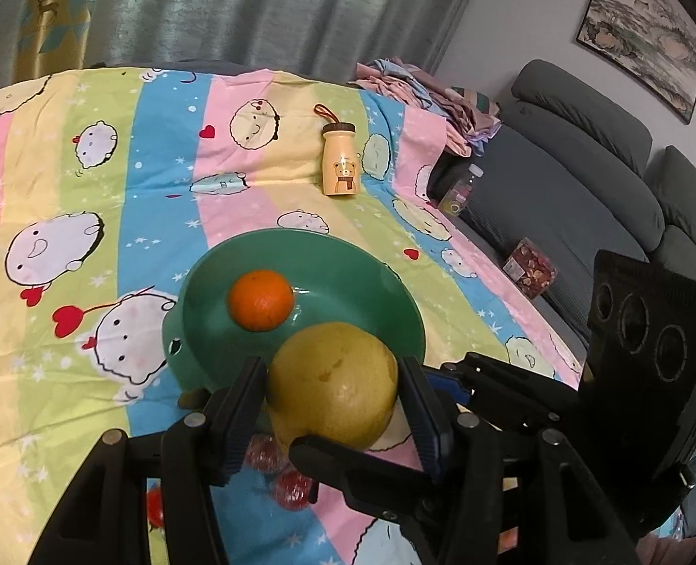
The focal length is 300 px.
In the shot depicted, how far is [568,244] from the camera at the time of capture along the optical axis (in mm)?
617

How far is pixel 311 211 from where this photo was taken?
0.48 m

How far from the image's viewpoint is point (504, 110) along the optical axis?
847 mm

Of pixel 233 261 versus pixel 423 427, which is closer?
pixel 423 427

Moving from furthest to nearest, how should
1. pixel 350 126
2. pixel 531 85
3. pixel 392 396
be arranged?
pixel 531 85
pixel 350 126
pixel 392 396

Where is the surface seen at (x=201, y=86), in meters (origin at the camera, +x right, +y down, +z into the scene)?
(-0.245, -0.337, 0.377)

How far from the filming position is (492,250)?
0.73 meters

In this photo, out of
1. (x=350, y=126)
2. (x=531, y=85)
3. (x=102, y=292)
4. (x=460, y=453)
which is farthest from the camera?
(x=531, y=85)

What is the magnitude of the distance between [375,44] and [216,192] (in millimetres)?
996

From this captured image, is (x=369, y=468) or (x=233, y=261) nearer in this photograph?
(x=369, y=468)

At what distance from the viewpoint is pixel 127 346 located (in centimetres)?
21.5

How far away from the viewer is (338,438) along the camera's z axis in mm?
90

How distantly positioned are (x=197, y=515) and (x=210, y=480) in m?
0.02

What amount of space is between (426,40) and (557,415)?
1.50 m

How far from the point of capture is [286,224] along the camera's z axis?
0.42 meters

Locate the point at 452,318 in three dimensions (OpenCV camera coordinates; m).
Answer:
(0.153, 0.052, 0.413)

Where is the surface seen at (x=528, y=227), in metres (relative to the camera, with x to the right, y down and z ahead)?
(0.471, -0.145, 0.662)

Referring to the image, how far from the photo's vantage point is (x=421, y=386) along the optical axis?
0.09m

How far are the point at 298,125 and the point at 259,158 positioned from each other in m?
0.10

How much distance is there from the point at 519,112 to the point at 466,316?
2.781 ft

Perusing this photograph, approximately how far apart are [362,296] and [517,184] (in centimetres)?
65.8

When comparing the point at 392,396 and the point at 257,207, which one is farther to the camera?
the point at 257,207

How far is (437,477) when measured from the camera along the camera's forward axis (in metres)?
0.07
